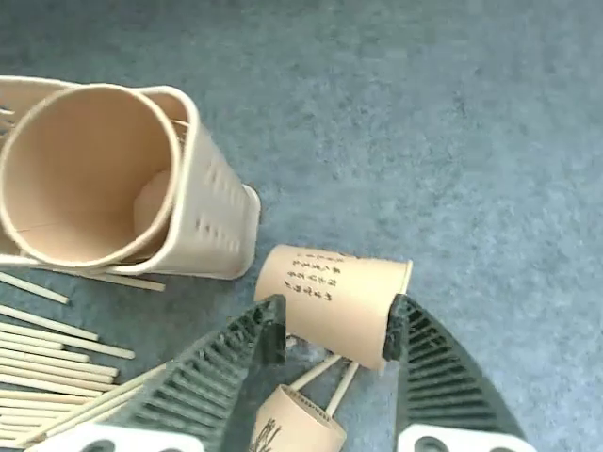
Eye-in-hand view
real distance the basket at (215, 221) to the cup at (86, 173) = 67 millimetres
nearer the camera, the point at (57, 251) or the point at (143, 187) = the point at (57, 251)
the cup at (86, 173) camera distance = 211 millimetres
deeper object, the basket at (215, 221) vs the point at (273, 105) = the point at (273, 105)
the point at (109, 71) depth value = 346 millimetres
